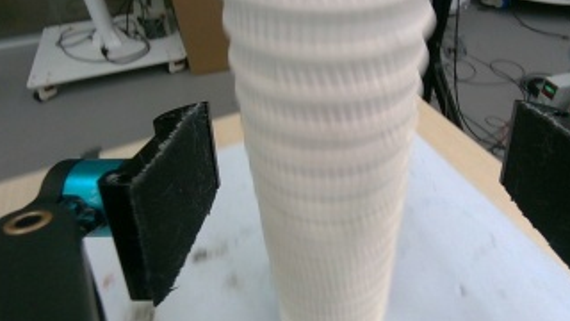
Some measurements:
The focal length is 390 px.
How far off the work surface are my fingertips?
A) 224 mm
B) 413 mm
A) 224 mm

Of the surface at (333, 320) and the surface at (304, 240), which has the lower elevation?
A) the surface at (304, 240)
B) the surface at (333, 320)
B) the surface at (333, 320)

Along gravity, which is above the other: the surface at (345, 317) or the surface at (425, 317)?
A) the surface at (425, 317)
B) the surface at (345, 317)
B) the surface at (345, 317)

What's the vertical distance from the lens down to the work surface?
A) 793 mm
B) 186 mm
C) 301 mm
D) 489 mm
C) 301 mm

